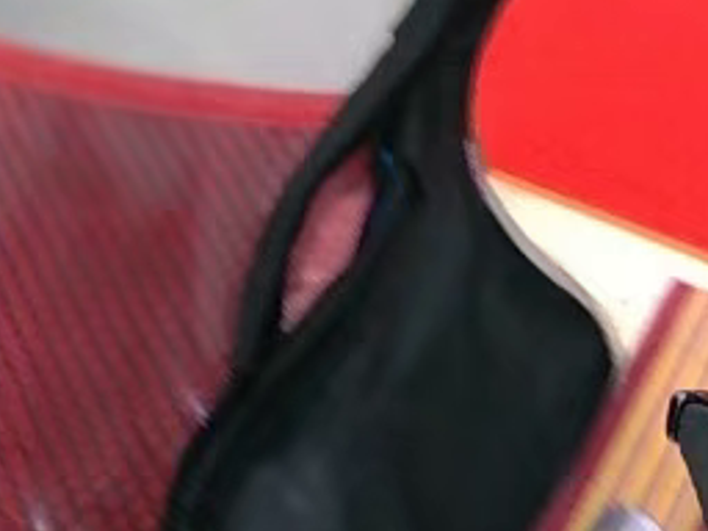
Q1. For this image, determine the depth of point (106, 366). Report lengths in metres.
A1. 0.23 m

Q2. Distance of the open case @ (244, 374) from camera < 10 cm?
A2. no

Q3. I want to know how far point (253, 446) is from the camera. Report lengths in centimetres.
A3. 21 cm

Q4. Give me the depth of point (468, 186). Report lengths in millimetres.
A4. 253 mm

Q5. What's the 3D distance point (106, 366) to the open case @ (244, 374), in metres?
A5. 0.03 m

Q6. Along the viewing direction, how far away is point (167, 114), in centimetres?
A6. 27 cm

